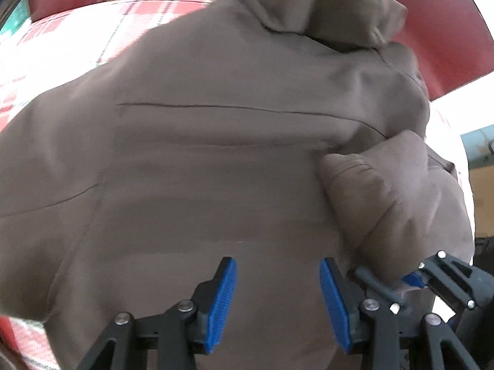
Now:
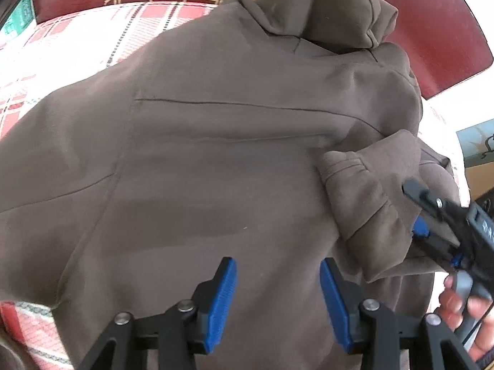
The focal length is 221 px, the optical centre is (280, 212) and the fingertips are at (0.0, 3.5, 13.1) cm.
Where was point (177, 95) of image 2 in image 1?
[166, 98]
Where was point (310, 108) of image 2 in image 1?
[312, 111]
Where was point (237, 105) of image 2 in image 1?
[233, 108]
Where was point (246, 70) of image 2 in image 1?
[241, 67]
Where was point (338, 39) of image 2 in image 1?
[343, 37]
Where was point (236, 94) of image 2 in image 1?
[230, 94]
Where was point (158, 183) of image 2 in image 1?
[147, 193]
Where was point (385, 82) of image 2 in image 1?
[392, 83]
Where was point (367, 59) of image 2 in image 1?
[374, 59]
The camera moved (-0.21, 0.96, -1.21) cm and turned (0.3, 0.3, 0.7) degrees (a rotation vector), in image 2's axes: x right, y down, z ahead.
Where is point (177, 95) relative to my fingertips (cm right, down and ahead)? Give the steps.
Same point in image 1: (166, 98)
Lens distortion: noticeable, but triangulation still works here
Corrected for the turn = (166, 98) rotated by (-0.3, -0.3, -0.7) degrees = (163, 101)
Shift in x = 163 - 177 = -14 px
Pixels from centre = 163 - 280 = -117 px
Depth = (focal length * move right - pixels from centre * move ahead) / shift = (221 * (-0.21) - (-117) * (-1.21)) / (-14) = (-46.41 - 141.57) / (-14) = -187.98 / (-14) = 13.4 cm
Right of the camera: about -7.6 cm
Down from the camera: about -8.7 cm
From the fingertips = (right, down, depth) - fingertips = (-7.6, -8.7, 13.4) - (0.0, 3.5, 13.1) = (-7.6, -12.2, 0.3) cm
Between the fingers? no
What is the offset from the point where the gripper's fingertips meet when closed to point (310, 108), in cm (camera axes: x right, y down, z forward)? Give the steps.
Same point in image 1: (312, 111)
Lens distortion: small
Corrected for the turn = (312, 111) rotated by (-0.3, -0.3, -0.7) degrees = (310, 112)
Shift in y = 112 - 108 = 4 px, too small to triangulate
Depth by eye: about 19.7 cm
Right of the camera: about 2.9 cm
Down from the camera: about -10.2 cm
From the fingertips = (right, down, depth) - fingertips = (2.9, -10.2, 19.7) - (0.0, 3.5, 13.1) = (2.9, -13.7, 6.6) cm
Between the fingers? no
